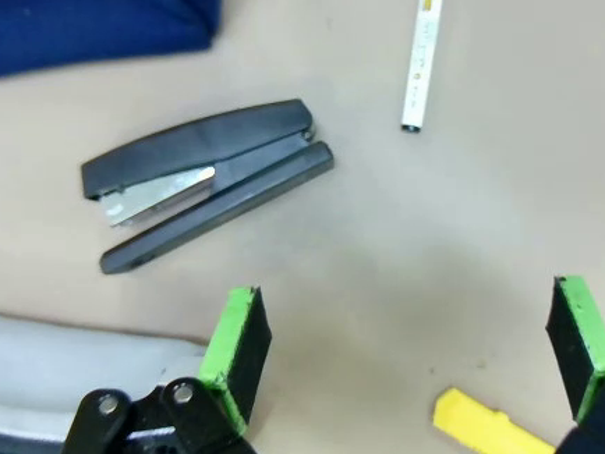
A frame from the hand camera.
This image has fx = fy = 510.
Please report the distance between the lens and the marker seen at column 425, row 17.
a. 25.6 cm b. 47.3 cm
a

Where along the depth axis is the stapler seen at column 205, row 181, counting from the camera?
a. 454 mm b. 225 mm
b

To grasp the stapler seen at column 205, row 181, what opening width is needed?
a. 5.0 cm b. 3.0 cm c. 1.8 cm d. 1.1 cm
a

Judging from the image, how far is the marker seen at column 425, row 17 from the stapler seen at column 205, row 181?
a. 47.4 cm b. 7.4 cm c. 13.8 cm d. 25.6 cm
c

